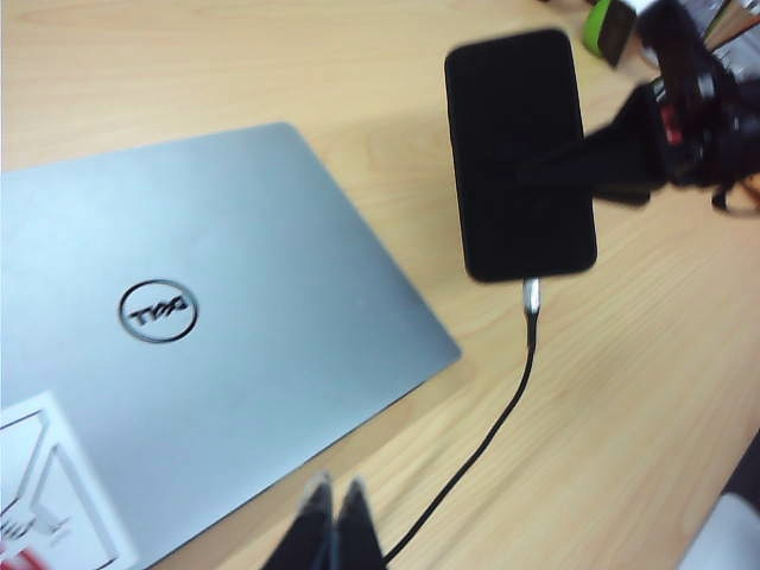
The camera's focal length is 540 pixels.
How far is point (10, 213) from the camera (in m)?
0.294
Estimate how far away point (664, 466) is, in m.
0.420
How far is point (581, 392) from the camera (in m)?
0.426
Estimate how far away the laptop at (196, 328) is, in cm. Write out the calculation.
Actual size ≈ 22.4 cm
Opposite edges: (83, 159), (292, 470)
Size in the image = sqrt((292 - 83)^2 + (470 - 159)^2) = 375 px
Depth = focal length * actual size / size in the image = 540 * 22.4 / 375 = 32.3 cm
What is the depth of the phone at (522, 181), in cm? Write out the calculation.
Actual size ≈ 15.2 cm
Opposite edges: (506, 39), (533, 277)
Size in the image = sqrt((533 - 506)^2 + (277 - 39)^2) = 240 px
Depth = focal length * actual size / size in the image = 540 * 15.2 / 240 = 34.2 cm
